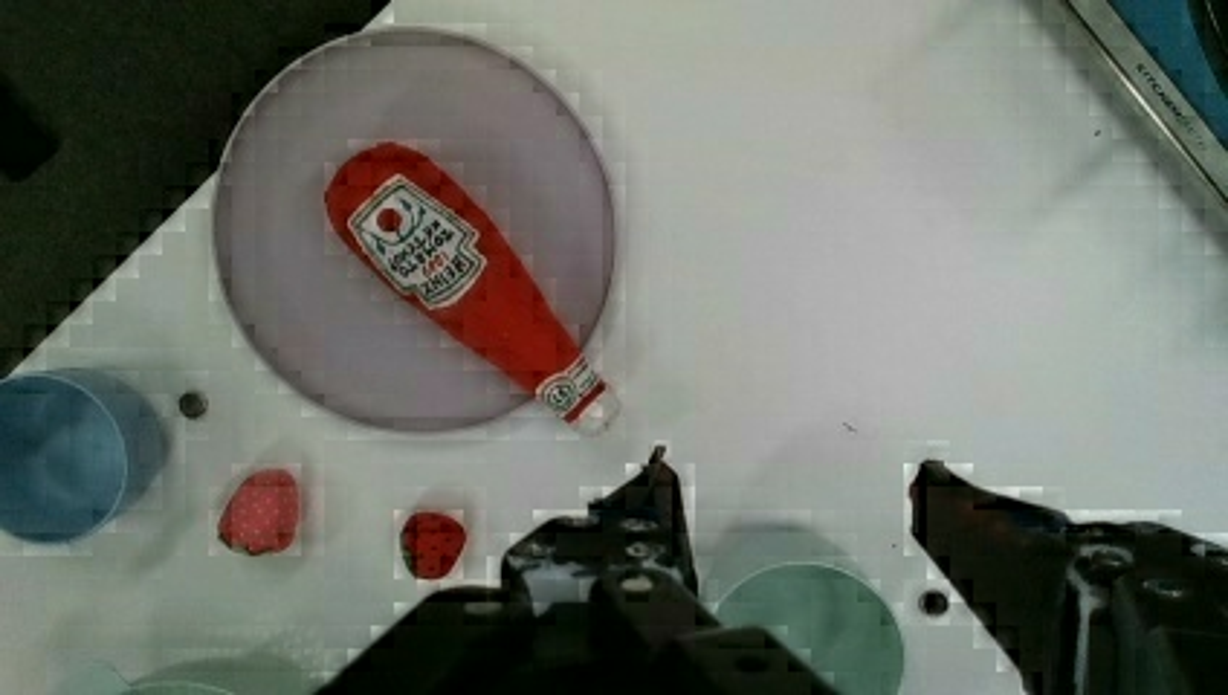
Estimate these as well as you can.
(1) width of the white label at (450, 285)?
A: 7.2 cm
B: 3.6 cm
Solution: A
(2) Find the depth of the big round pale lilac plate at (291, 334).
A: 54.9 cm
B: 14.9 cm
C: 28.6 cm
Solution: A
